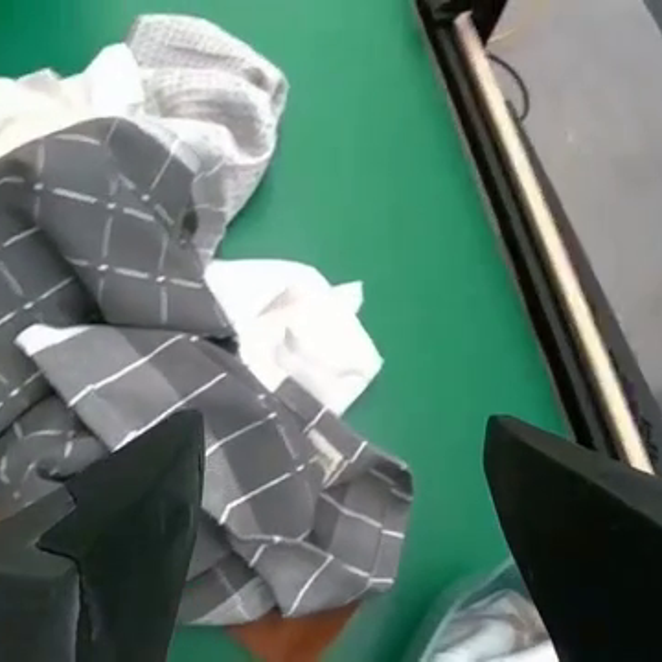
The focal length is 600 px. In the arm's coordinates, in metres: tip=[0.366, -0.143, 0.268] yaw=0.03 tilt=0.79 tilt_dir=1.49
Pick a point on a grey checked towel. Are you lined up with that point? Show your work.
Grey checked towel: pixel (54, 265)
Where the gripper would land if lowered vertically: (272, 540)
Gap right in the image ≈ -0.115 m
Gap up in the image ≈ 0.126 m
Image right, in the arm's axes = (cos(yaw), sin(yaw)) = (cos(0.03), sin(0.03)) = (1.000, 0.030)
Image up, in the arm's axes = (-sin(yaw), cos(yaw)) = (-0.030, 1.000)
Move = gap right × image right + gap up × image up = -0.115 × (1.000, 0.030) + 0.126 × (-0.030, 1.000) = (-0.119, 0.123) m
Goal = tip + move = (0.366, -0.143) + (-0.119, 0.123) = (0.247, -0.020) m
Length of the move = √((-0.119)² + 0.123²) = 0.171 m
Lined up (within 0.02 m)? 0.171 ≥ 0.02, so no
